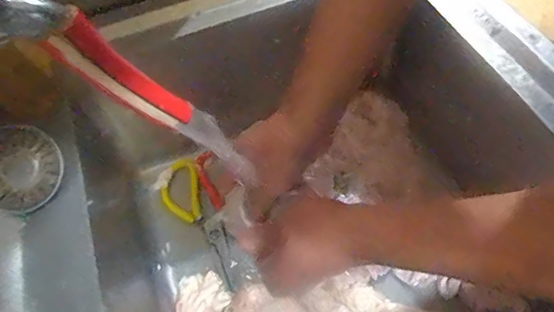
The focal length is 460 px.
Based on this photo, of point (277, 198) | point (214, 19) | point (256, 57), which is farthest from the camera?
point (256, 57)

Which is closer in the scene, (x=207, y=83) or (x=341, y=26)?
(x=341, y=26)

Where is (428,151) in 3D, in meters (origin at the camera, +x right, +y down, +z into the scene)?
(0.207, -0.006, 0.622)

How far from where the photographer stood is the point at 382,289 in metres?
0.55

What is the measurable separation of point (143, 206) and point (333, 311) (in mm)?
290

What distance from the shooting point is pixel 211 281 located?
57.0cm

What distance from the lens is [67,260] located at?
0.39m

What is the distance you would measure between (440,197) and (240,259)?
0.992 feet

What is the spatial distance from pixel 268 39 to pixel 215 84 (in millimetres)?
90

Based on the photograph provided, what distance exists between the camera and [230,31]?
53.8 centimetres

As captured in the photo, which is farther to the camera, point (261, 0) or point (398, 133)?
point (398, 133)

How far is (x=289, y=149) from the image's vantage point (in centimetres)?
41.1

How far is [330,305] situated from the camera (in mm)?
547

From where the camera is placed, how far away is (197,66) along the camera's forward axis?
1.837 ft

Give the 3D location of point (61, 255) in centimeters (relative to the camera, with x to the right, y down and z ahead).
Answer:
(-18.2, 8.3, 39.0)

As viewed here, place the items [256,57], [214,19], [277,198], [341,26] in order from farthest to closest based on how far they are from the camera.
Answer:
[256,57], [214,19], [277,198], [341,26]

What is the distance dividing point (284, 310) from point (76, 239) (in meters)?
0.25

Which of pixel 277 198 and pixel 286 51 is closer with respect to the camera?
pixel 277 198

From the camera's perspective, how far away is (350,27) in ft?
1.26

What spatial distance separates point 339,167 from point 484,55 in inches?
9.42

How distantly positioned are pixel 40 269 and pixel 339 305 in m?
0.32

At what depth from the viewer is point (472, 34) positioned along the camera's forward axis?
1.598 ft

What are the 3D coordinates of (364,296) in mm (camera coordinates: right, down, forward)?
(104, 166, 544)
